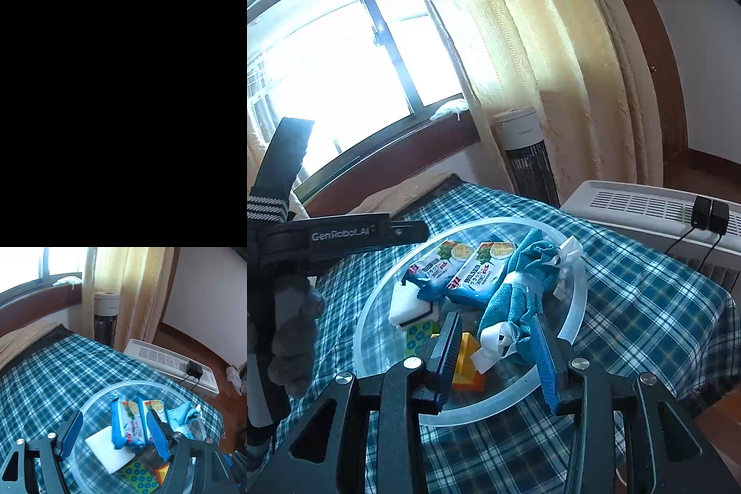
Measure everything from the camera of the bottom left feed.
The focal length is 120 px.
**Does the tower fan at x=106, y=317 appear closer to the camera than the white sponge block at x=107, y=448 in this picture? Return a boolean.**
false

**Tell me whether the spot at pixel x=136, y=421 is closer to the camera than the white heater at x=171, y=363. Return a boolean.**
true

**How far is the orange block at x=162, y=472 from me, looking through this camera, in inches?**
4.4

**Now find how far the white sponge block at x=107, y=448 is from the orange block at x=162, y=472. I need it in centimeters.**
9.0

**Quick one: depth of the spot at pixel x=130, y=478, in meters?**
0.111

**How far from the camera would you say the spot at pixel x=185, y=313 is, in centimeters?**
192.4

